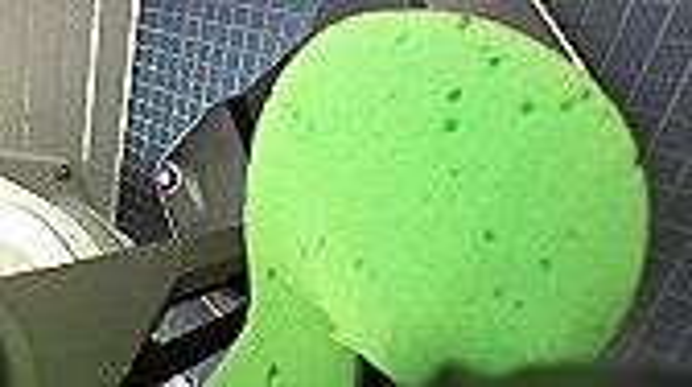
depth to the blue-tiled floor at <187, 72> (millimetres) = 978
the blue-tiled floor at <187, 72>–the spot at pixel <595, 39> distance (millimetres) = 921
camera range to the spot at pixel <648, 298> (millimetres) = 592
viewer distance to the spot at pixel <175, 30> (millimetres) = 978
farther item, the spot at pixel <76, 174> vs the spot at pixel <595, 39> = spot at pixel <76, 174>
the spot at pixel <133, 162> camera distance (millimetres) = 1137
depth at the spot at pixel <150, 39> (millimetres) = 1027
